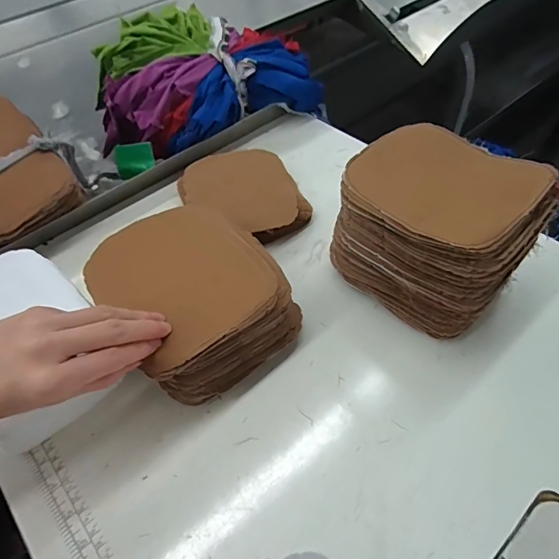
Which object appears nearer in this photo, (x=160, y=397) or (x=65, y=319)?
(x=65, y=319)

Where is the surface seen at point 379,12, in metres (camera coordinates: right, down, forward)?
(0.215, -0.577, 0.934)

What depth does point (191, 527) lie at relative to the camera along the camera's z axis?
300 mm

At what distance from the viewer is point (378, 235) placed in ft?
1.13

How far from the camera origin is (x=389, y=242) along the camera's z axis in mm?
341

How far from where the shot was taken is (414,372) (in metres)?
0.36

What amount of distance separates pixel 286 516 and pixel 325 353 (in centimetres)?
13.5

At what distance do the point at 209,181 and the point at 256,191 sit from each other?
6.3 centimetres

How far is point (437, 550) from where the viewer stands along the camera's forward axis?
0.28 m

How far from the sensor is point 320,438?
0.33m

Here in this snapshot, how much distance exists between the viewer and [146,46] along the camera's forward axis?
0.55m

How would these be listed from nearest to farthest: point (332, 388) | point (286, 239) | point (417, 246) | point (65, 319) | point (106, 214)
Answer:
point (65, 319) → point (417, 246) → point (332, 388) → point (286, 239) → point (106, 214)

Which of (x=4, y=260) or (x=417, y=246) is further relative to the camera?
(x=4, y=260)

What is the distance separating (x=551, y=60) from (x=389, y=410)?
2048 millimetres

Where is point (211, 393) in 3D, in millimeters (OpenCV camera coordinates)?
(-55, 93, 347)

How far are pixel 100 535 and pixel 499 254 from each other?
344mm

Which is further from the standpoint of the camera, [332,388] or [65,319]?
[332,388]

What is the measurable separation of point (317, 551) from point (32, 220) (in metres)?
0.41

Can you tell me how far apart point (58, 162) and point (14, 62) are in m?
0.37

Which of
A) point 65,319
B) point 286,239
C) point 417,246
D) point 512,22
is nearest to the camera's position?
point 65,319

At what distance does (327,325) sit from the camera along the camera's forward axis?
398mm

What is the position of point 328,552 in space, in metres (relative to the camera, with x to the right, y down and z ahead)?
(0.032, 0.182, 0.281)

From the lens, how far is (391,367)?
368mm
